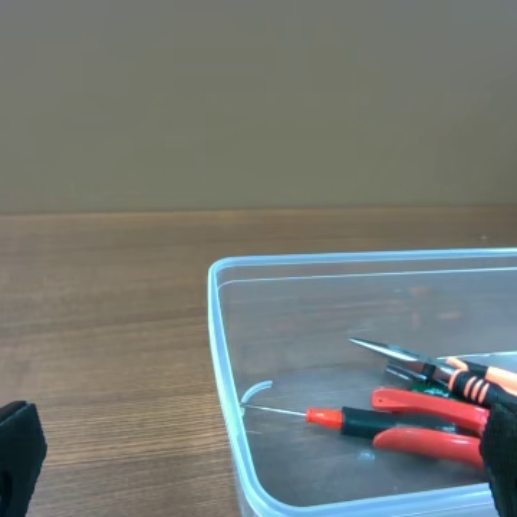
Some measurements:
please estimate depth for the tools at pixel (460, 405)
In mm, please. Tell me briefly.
Close to 314 millimeters.

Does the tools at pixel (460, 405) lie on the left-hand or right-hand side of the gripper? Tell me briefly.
From what I can see, right.

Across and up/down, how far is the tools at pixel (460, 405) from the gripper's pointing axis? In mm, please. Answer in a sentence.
It's 131 millimeters to the right and 154 millimeters down in the gripper's frame.

